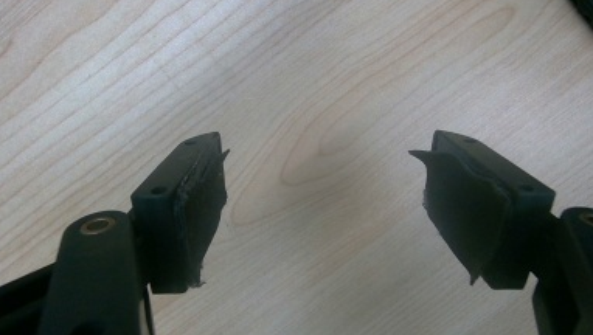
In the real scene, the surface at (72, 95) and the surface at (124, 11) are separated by 4.6 centimetres, point to point.
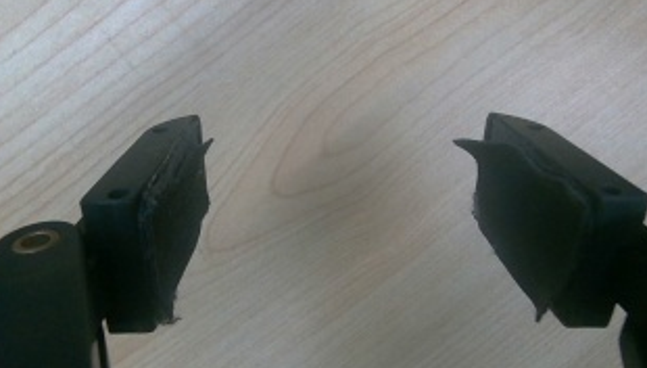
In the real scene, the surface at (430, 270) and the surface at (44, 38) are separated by 15.4 centimetres, point to point.
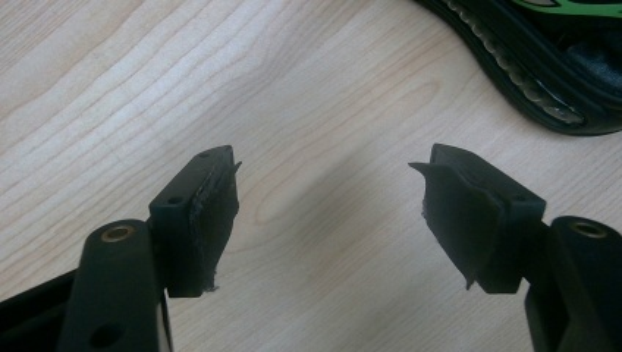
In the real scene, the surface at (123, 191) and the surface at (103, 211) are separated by 1.4 centimetres, point to point.
